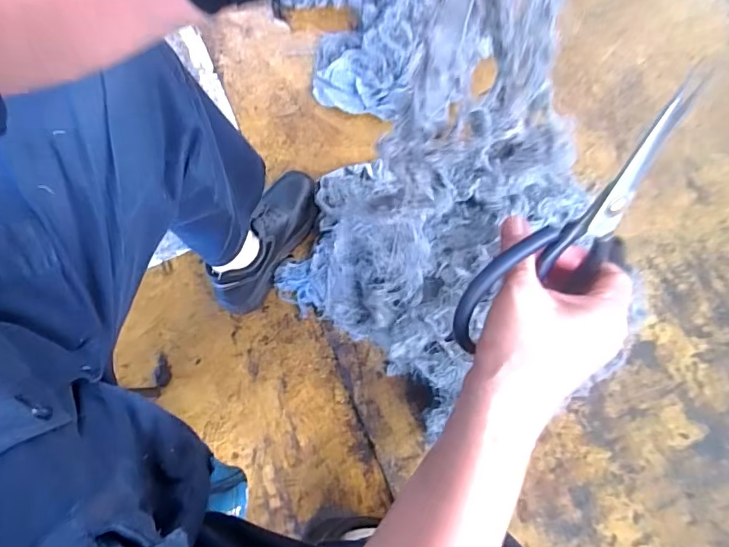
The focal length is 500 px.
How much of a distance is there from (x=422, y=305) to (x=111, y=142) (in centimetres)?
45.5

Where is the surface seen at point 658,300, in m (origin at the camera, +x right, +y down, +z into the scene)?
(0.483, 0.044, 0.817)

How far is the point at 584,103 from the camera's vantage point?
952 mm

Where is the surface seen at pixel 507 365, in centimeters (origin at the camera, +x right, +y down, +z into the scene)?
(7.4, 4.7, 25.5)

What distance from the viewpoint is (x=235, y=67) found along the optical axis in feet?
3.298

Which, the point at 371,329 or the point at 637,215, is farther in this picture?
the point at 637,215

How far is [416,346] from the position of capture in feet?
2.360

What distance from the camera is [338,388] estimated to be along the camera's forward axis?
786 millimetres

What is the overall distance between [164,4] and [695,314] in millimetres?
868

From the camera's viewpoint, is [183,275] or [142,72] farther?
[183,275]

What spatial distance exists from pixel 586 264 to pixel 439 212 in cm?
49.6

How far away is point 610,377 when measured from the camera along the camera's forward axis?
2.548 ft

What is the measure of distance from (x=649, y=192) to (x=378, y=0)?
63.6 cm

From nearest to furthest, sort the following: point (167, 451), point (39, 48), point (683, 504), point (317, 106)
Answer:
1. point (39, 48)
2. point (167, 451)
3. point (683, 504)
4. point (317, 106)

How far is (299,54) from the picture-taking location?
3.317 ft

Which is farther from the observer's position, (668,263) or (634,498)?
(668,263)

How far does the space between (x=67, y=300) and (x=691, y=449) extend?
0.839m

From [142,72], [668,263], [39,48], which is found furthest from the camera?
[668,263]

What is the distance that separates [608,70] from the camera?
3.165 ft

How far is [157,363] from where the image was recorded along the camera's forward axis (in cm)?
82.4

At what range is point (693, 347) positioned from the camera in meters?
0.791

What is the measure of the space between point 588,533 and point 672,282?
16.58 inches

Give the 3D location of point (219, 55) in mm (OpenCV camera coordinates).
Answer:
(-298, -448, 1024)
